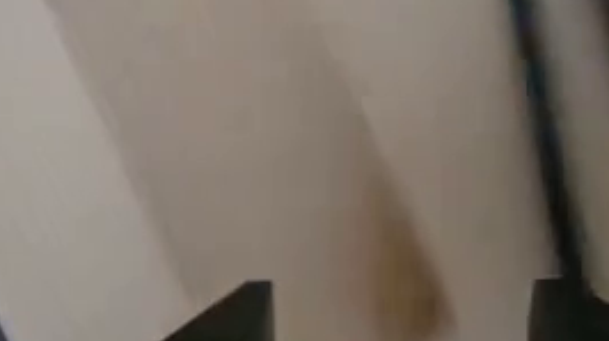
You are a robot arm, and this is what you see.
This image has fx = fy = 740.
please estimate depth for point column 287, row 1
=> Somewhere near 5.3 inches.
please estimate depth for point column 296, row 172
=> Somewhere near 5.4 inches.
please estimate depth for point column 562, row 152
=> Somewhere near 4.8 inches.
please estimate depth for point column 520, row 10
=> Somewhere near 4.8 inches.
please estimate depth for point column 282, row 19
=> Somewhere near 5.3 inches.
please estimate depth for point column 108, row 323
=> Somewhere near 6.1 inches.
